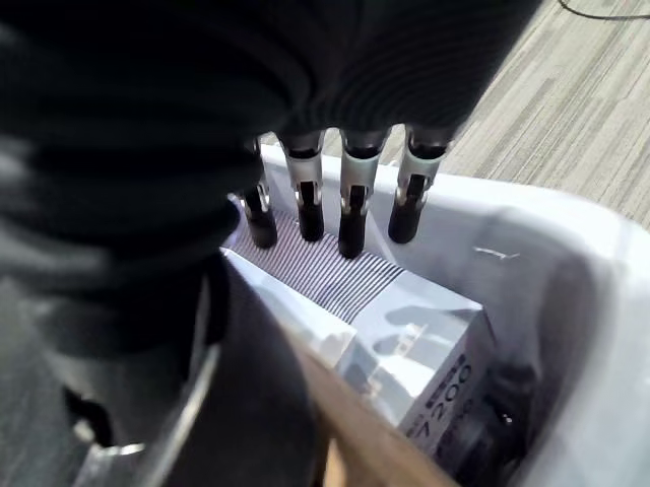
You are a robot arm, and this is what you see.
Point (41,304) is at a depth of 5.6 cm.
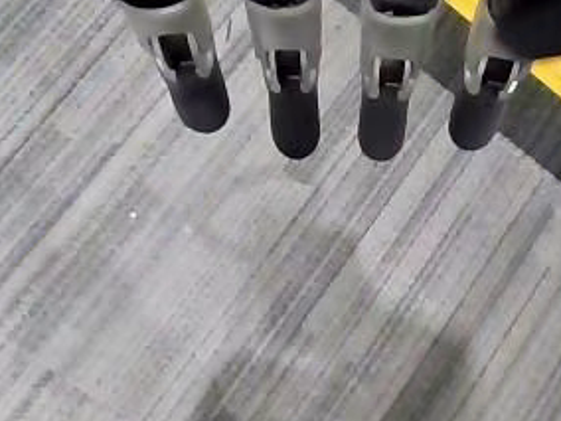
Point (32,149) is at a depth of 57.7 cm.
